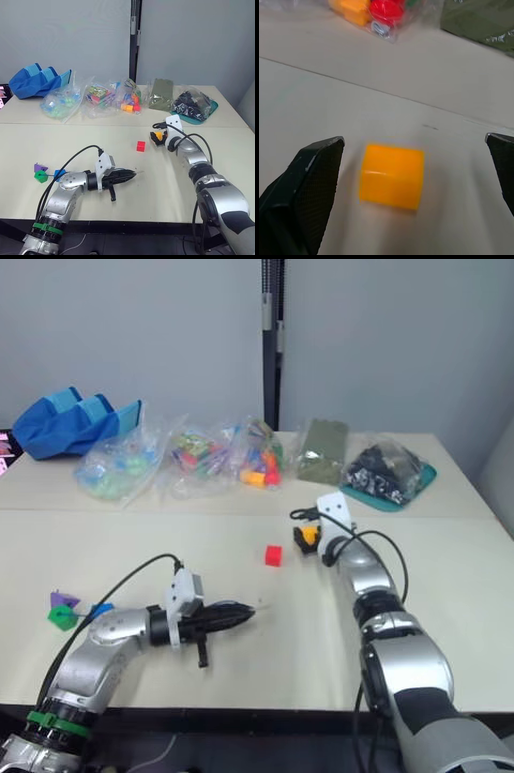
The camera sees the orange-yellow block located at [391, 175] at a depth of 0.10 meters.
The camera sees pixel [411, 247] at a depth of 0.10 meters.
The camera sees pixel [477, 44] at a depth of 0.29 meters.
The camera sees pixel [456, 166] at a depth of 0.13 meters.
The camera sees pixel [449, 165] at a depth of 0.13 meters.
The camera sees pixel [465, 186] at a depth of 0.12 meters.
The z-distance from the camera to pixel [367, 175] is 0.10 meters.
